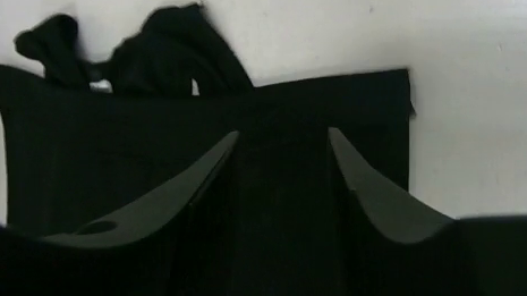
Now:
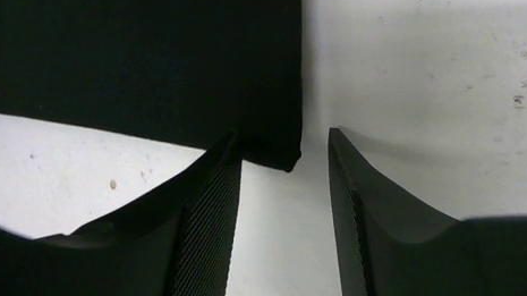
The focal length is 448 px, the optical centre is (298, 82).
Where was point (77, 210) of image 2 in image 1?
out of view
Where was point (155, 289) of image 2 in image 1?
on the gripper
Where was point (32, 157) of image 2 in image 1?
out of view
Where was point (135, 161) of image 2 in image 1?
out of view
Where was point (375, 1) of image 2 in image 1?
out of view
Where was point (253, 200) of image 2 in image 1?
out of view
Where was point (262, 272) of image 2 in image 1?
out of view
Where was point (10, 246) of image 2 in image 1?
on the gripper
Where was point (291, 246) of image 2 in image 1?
out of view
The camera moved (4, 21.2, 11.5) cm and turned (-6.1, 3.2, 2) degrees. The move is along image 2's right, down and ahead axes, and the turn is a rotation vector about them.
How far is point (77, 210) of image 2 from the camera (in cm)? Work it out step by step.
Match in image 1: out of view, so can't triangulate
Estimated depth ≈ 23.9 cm
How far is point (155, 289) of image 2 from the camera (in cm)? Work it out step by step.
Match in image 1: it moves with the camera, so can't triangulate
Estimated depth ≈ 6.5 cm
